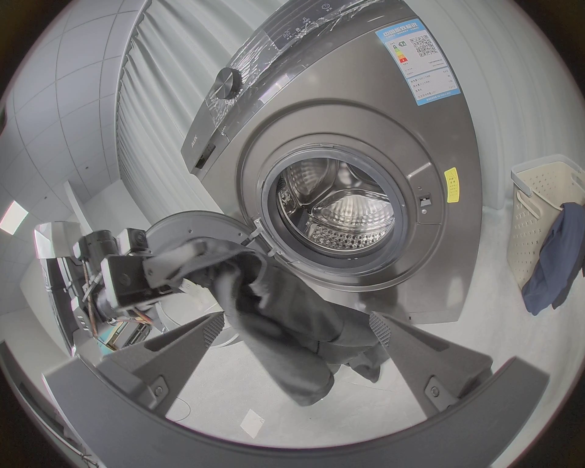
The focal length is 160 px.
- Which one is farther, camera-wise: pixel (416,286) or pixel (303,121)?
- pixel (416,286)
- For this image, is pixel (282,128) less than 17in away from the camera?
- yes
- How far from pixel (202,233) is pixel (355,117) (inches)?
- 16.1in
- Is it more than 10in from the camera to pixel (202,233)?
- yes
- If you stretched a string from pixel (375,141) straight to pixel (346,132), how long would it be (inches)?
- 1.8in
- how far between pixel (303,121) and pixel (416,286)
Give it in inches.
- 17.0in
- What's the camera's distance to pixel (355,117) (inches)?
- 7.3in
